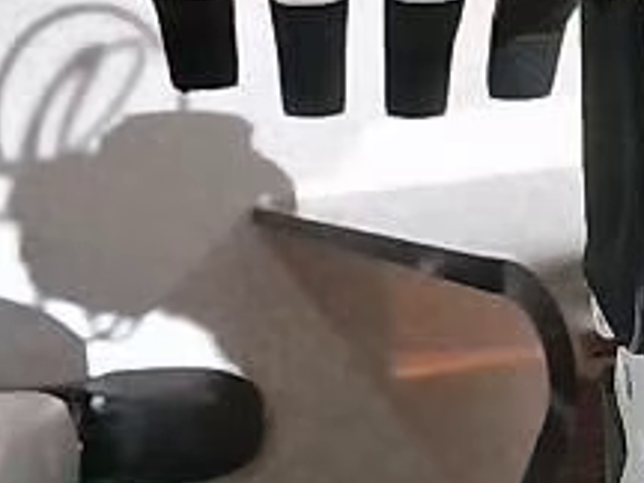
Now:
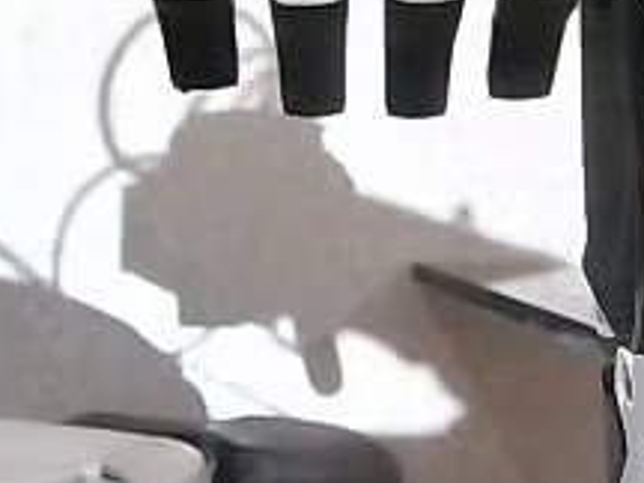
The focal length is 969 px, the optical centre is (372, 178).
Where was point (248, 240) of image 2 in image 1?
[88, 209]
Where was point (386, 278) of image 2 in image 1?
[224, 226]
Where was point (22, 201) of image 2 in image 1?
out of view
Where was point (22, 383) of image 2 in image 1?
out of view
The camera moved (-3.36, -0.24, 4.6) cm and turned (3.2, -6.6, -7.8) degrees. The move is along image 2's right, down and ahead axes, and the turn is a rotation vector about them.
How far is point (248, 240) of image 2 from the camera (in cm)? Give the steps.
In image 1: (88, 209)
Lens distortion: small
Corrected for the turn = (88, 209) rotated by (-3.2, 6.6, 7.8) degrees = (200, 231)
Parallax in x = 200 - 248 = -48 px
Pixels from centre = 200 - 372 = -172 px
Depth = (focal length × move right - pixels from centre × move ahead) / parallax = (969 × (-3.36) - (-172) × 4.6) / (-48) = (-3255.84 - (-791.2)) / (-48) = -2464.64 / (-48) = 51.3 cm
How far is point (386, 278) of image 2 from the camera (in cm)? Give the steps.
In image 1: (224, 226)
Lens distortion: small
Corrected for the turn = (224, 226) rotated by (-3.2, 6.6, 7.8) degrees = (327, 267)
Parallax in x = 327 - 386 = -59 px
Pixels from centre = 327 - 372 = -45 px
Depth = (focal length × move right - pixels from centre × move ahead) / parallax = (969 × (-3.36) - (-45) × 4.6) / (-59) = (-3255.84 - (-207)) / (-59) = -3048.84 / (-59) = 51.7 cm
